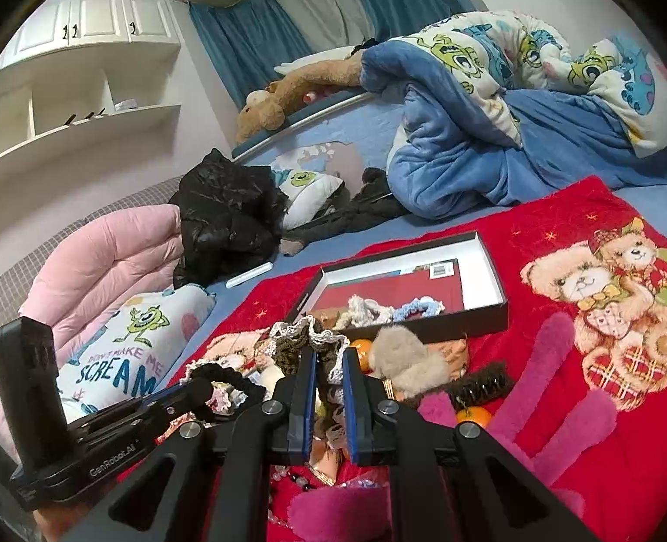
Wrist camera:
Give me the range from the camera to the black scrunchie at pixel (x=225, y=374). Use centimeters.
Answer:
17.8 centimeters
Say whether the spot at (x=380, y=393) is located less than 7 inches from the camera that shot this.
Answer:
yes
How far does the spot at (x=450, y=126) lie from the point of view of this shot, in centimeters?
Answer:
55.5 centimeters
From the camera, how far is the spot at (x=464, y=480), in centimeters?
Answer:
4.5 centimeters
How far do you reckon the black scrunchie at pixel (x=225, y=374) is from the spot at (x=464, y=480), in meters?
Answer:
0.177 meters
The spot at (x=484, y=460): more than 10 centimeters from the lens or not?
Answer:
no
